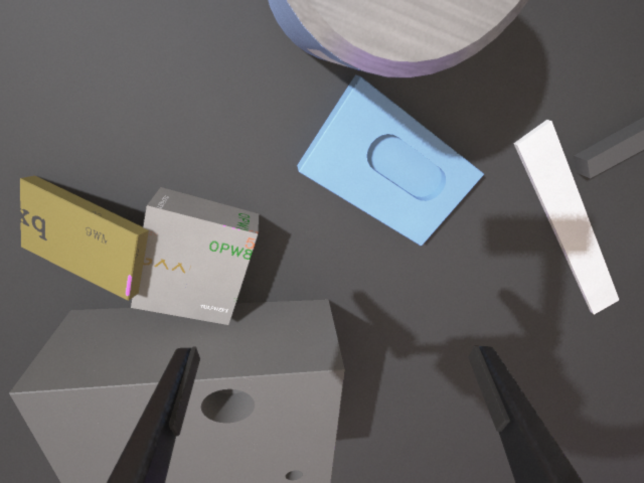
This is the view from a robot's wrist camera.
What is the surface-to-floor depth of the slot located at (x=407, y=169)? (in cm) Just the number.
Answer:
0.7
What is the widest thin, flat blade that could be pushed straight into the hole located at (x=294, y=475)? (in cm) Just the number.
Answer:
1.3
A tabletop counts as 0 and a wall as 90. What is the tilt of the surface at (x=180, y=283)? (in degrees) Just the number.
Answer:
0
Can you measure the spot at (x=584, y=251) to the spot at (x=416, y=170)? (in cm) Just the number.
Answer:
16.3
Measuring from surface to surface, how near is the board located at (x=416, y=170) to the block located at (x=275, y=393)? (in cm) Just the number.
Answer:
7.6
